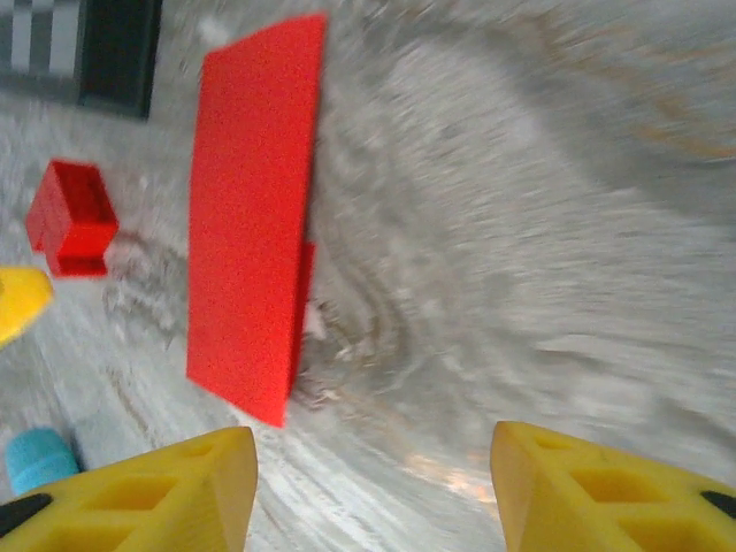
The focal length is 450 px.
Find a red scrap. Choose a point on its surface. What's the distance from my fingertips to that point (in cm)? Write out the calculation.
Where the fingertips would meet: pixel (374, 446), depth ≈ 9.3 cm
Red scrap: pixel (70, 219), depth ≈ 31.2 cm
Ahead = object depth − fingertip depth = 31.2 − 9.3 = 21.9 cm
Right of the fingertips ≈ -21.1 cm
Down from the fingertips ≈ -7.6 cm
Distance = √(ahead² + right² + down²) = √(21.9² + (-21.1)² + (-7.6)²) = 31.3 cm
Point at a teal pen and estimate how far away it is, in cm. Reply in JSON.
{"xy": [35, 461], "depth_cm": 36.6}
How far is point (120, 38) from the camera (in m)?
0.281
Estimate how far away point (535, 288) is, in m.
0.155
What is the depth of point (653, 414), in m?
0.135
